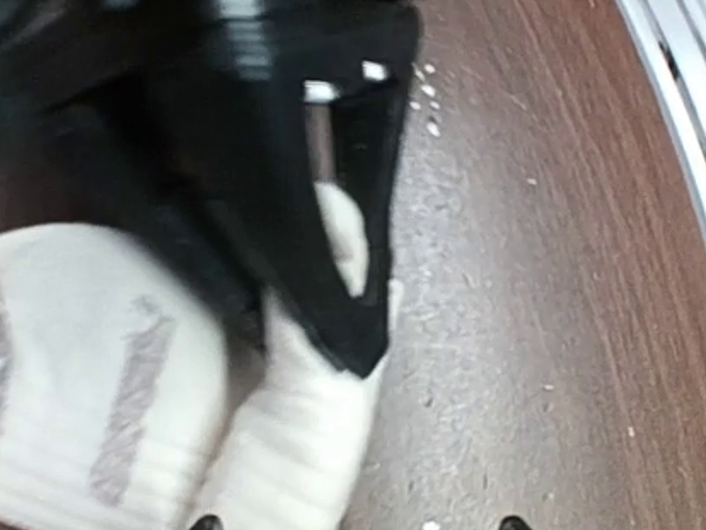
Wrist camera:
sensor-to-point x=319, y=334 distance:
0.111 m
nearer of point x=498, y=161 and point x=52, y=426:
point x=52, y=426
depth of point x=236, y=319:
0.121 m
viewer distance to point x=304, y=338:
0.114 m
estimated depth of point x=309, y=69:
0.085 m
